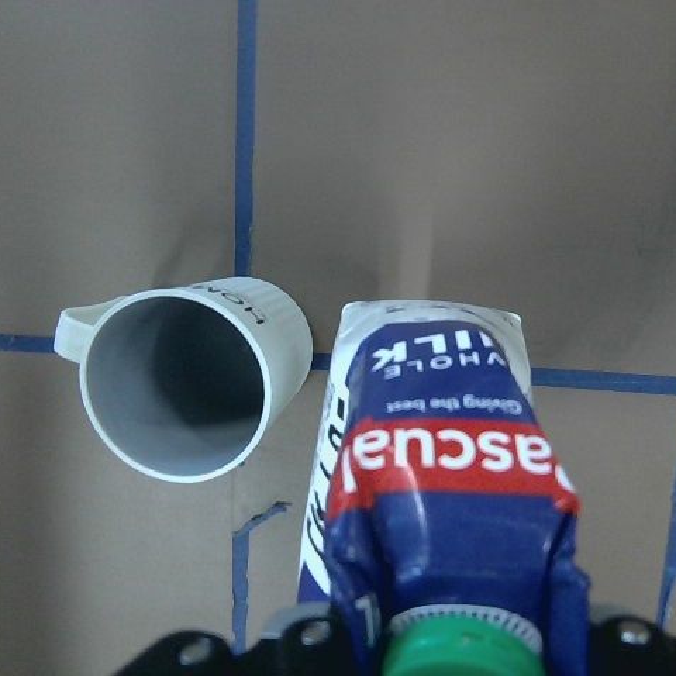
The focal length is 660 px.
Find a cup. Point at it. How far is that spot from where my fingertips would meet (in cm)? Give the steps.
Where the fingertips would meet: pixel (424, 573), depth: about 16.0 cm
Cup: pixel (190, 369), depth: about 37.0 cm
Forward = object depth - fingertip depth = 37.0 - 16.0 = 21.0 cm
Right of the fingertips: about -11.6 cm
Down from the fingertips: about -4.0 cm
Straight-line distance = sqrt(forward^2 + right^2 + down^2) = sqrt(21.0^2 + (-11.6)^2 + (-4.0)^2) = 24.3 cm
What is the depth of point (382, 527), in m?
0.132
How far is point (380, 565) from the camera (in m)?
0.128
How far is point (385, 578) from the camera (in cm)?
13.2
